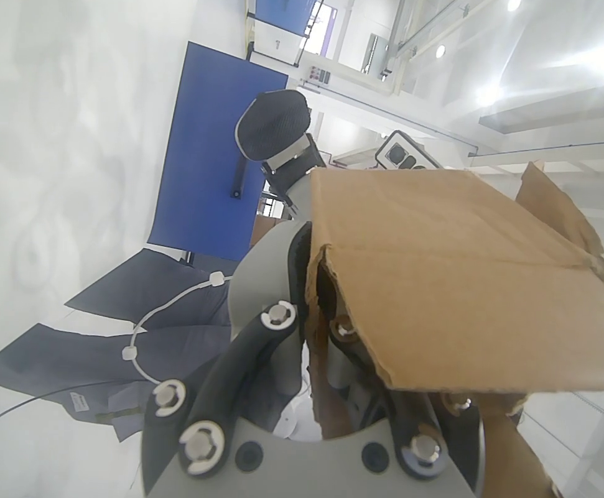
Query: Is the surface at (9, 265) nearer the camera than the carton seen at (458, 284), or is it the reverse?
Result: The carton seen at (458, 284).
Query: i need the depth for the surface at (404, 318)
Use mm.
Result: 81 mm.
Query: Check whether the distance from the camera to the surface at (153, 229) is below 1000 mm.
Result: Yep.
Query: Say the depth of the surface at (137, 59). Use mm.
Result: 332 mm.
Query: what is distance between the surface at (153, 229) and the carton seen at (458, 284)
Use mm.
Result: 606 mm.
